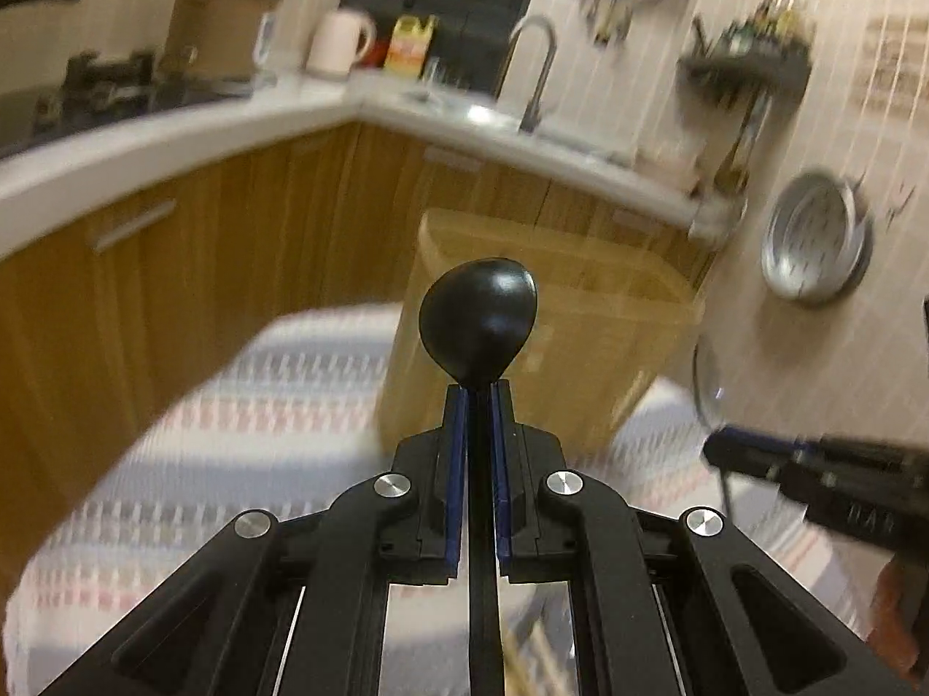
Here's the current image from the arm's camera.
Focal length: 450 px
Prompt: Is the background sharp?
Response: No, it's blurry.

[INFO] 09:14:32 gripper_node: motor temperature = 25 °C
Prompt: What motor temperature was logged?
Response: The logged motor temperature was 25 °C.

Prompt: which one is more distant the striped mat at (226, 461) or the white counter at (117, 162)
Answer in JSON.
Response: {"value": "white counter"}

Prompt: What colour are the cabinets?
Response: Wood brown

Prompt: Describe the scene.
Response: A black gripper holds up a dark spoon-like utensil in a kitchen. Behind it are a yellowish bin on a striped cloth, wooden cabinets, and a pale counter with a faucet. Another gripper is partly visible at the right, near a tiled wall with hanging kitchenware.

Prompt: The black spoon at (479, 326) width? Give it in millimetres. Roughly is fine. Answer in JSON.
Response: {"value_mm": 32}

